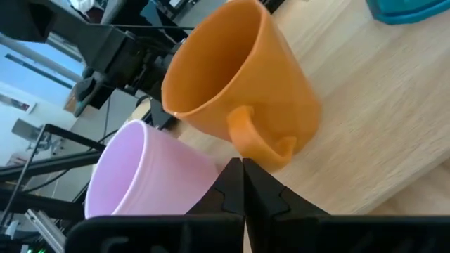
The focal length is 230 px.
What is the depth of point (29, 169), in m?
0.409
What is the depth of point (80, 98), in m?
0.806
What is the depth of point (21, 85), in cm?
435.4
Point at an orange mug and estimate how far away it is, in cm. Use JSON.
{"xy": [238, 92], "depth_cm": 12.0}
